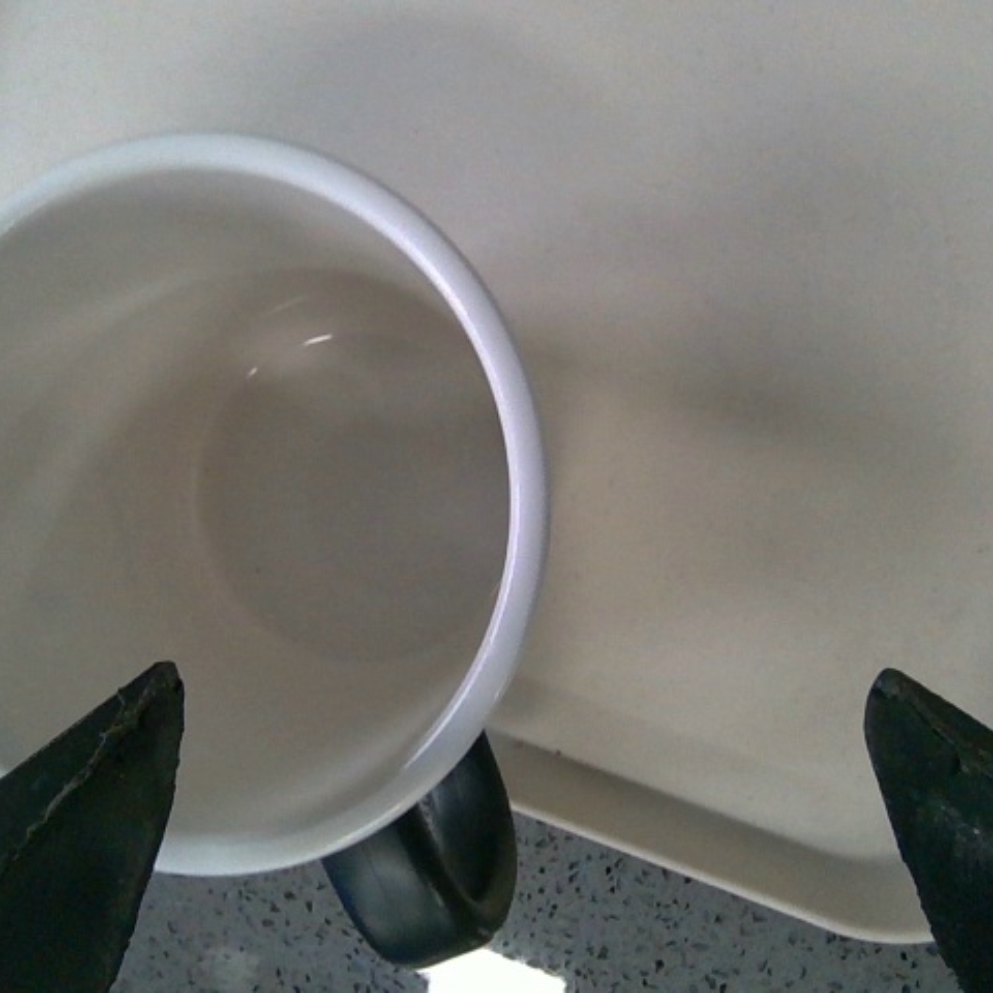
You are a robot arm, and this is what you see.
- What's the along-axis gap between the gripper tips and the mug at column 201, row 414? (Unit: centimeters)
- 9.6 cm
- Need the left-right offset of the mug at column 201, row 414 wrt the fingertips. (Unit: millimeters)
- 66 mm to the left
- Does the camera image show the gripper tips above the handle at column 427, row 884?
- Yes
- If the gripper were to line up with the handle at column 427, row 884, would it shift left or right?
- Left
